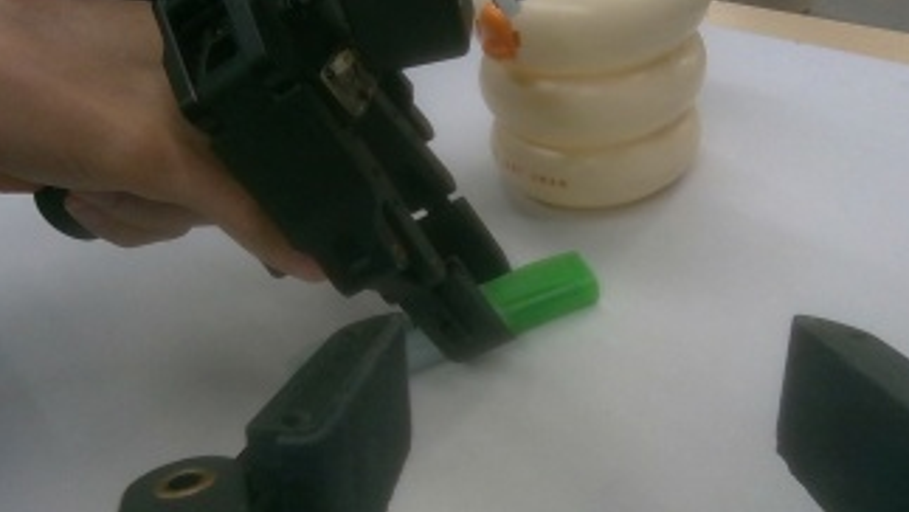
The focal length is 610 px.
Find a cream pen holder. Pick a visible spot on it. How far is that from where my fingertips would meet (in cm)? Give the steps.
Where the fingertips would meet: pixel (587, 347), depth ≈ 11.2 cm
Cream pen holder: pixel (592, 94), depth ≈ 24.5 cm
Ahead = object depth - fingertip depth = 24.5 - 11.2 = 13.3 cm
Right of the fingertips ≈ 1.2 cm
Down from the fingertips ≈ -9.4 cm
Straight-line distance = √(ahead² + right² + down²) = √(13.3² + 1.2² + (-9.4)²) = 16.3 cm
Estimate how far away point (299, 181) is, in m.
0.15
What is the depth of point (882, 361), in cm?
8.2
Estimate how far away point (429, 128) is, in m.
0.23
